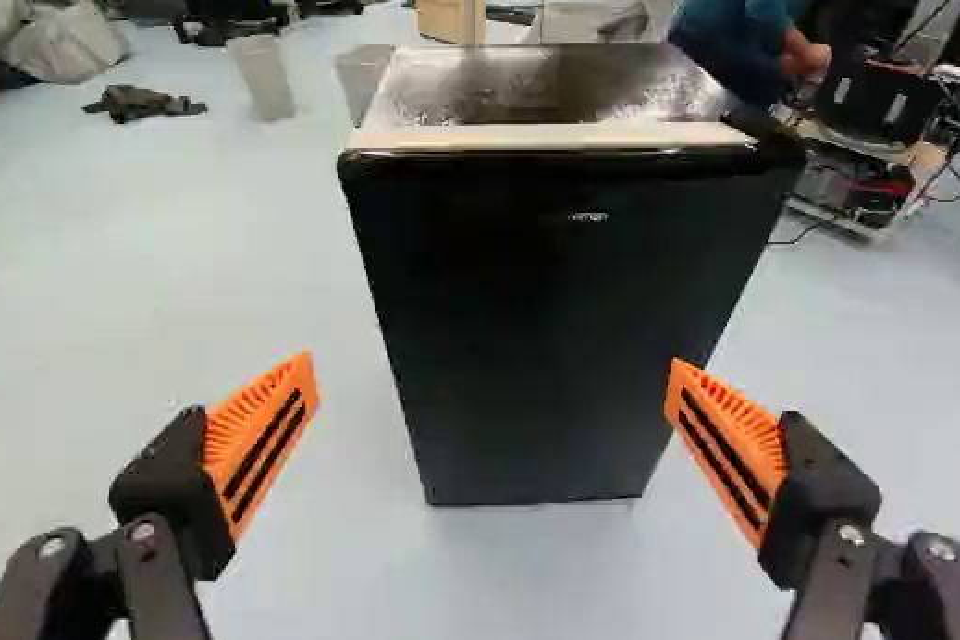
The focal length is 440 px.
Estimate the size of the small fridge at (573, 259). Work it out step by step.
Actual size ≈ 84.4 cm
Opposite edges: (568, 47), (579, 500)
Size in pixels = √((579 − 568)² + (500 − 47)²) = 453 px
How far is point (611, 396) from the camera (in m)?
0.674
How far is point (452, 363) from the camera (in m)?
0.610
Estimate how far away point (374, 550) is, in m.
0.848
